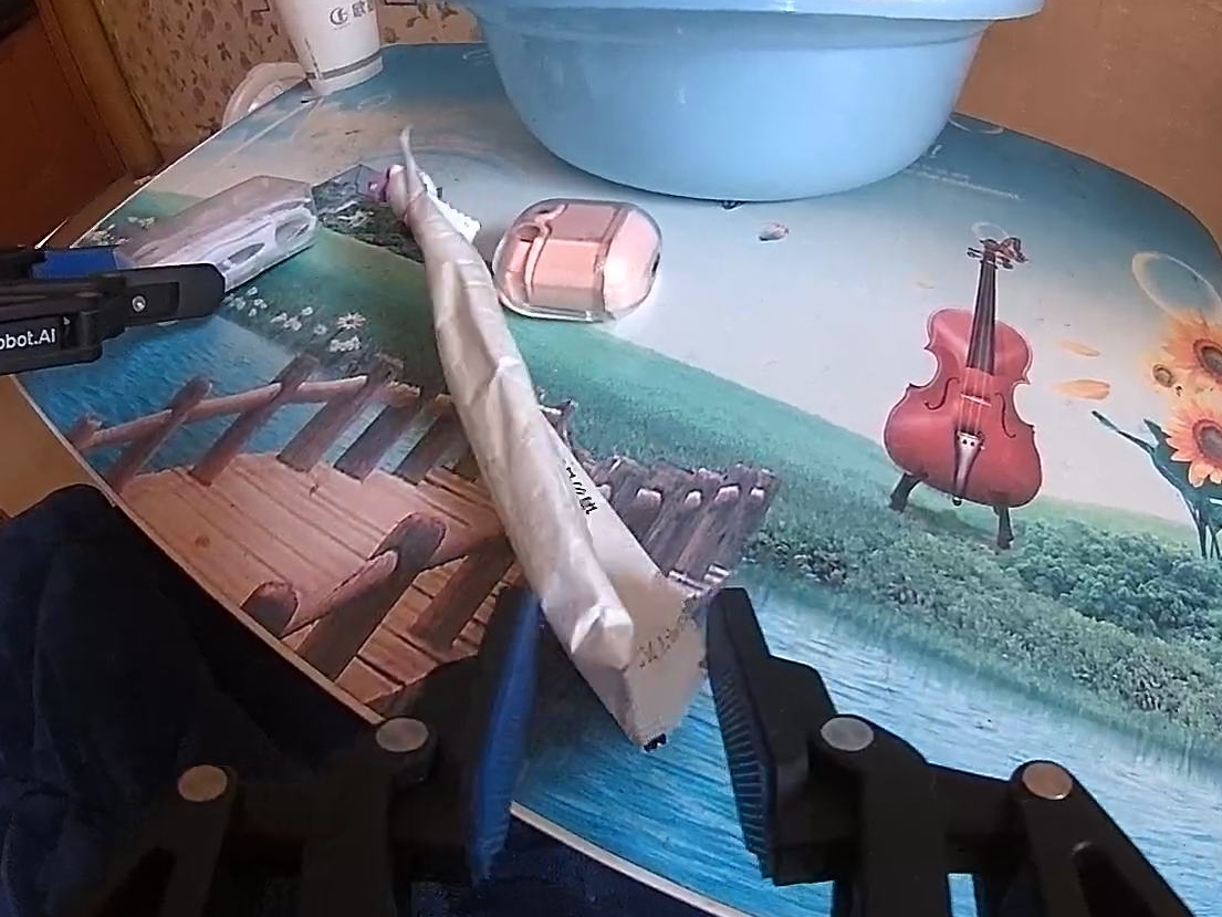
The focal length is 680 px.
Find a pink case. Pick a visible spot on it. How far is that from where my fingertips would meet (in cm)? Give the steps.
Where the fingertips would meet: pixel (626, 615), depth ~ 12.9 cm
Pink case: pixel (578, 260), depth ~ 18.5 cm
Forward = object depth - fingertip depth = 18.5 - 12.9 = 5.6 cm
Right of the fingertips ~ -1.3 cm
Down from the fingertips ~ -8.4 cm
Total distance = sqrt(forward**2 + right**2 + down**2) = sqrt(5.6**2 + (-1.3)**2 + (-8.4)**2) = 10.2 cm
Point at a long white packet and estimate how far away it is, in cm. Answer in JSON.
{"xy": [628, 629], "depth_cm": 11.8}
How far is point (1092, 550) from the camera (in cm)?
14.2
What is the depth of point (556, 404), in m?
0.185
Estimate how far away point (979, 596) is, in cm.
13.8
